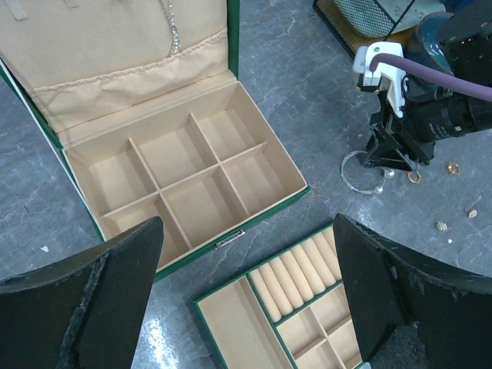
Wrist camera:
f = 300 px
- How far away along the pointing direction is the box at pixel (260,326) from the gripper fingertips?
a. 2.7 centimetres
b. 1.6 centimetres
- b
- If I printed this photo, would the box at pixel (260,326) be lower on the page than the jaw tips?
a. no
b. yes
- b
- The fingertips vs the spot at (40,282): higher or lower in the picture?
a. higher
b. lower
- a
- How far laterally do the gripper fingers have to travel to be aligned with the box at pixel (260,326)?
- 1.3 centimetres right
